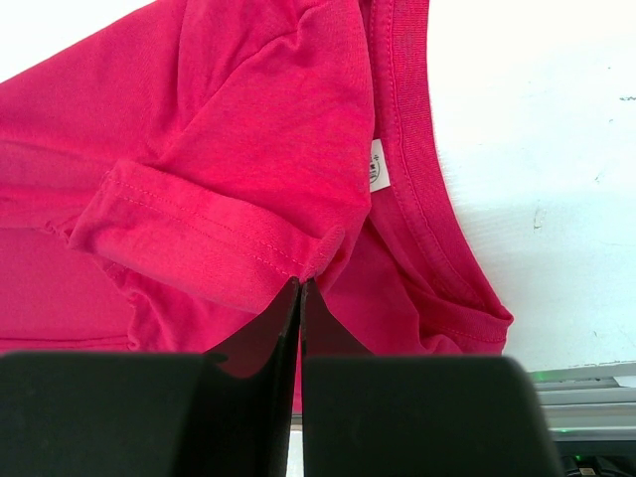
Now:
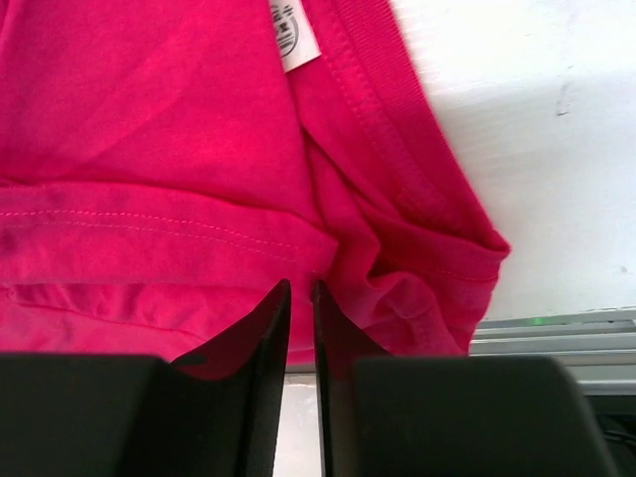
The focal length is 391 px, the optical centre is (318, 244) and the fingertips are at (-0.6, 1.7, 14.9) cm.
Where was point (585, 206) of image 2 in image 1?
[561, 288]
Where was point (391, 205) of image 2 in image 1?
[430, 287]
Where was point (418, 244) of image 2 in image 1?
[449, 312]
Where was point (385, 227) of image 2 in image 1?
[426, 301]
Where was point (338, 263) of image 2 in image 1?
[393, 324]
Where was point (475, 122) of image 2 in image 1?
[484, 229]
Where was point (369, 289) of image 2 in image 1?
[422, 349]
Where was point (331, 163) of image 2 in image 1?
[393, 259]
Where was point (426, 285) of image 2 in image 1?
[456, 344]
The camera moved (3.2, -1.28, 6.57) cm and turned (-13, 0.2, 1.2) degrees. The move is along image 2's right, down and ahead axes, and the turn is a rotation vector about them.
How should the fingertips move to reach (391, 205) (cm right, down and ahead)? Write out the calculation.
Match in image 1: (430, 287)
Lens distortion: small
Without the rotation = (430, 287) rotated by (13, -0.2, -1.2) degrees = (429, 196)
Parallax in x = 429 - 391 = 38 px
Pixels from centre = 429 - 318 = 111 px
Depth = (focal length * move right - pixels from centre * move ahead) / parallax = (391 * 3.2 - 111 * 6.57) / 38 = (1251.2 - 729.27) / 38 = 521.93 / 38 = 13.7 cm
Right of the camera = (x - centre x) * depth / focal length = (391 - 318) * 13.7 / 391 = 2.6 cm
Down from the camera = (y - centre y) * depth / focal length = (205 - 244) * 13.7 / 391 = -1.4 cm
Offset = (right, down, depth) - fingertips = (2.6, -1.4, 13.7) - (-0.6, 1.7, 14.9) = (3.2, -3.1, -1.2) cm
Is that point where the fingertips would close? no
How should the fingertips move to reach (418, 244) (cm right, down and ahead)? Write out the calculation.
Match in image 1: (449, 312)
Lens distortion: small
Without the rotation = (449, 312) rotated by (13, -0.2, -1.2) degrees = (446, 220)
Parallax in x = 446 - 418 = 28 px
Pixels from centre = 446 - 318 = 128 px
Depth = (focal length * move right - pixels from centre * move ahead) / parallax = (391 * 3.2 - 128 * 6.57) / 28 = (1251.2 - 840.96) / 28 = 410.24 / 28 = 14.7 cm
Right of the camera = (x - centre x) * depth / focal length = (418 - 318) * 14.7 / 391 = 3.8 cm
Down from the camera = (y - centre y) * depth / focal length = (244 - 244) * 14.7 / 391 = 0.0 cm
Offset = (right, down, depth) - fingertips = (3.8, 0.0, 14.7) - (-0.6, 1.7, 14.9) = (4.4, -1.7, -0.2) cm
Is that point where the fingertips would close? maybe
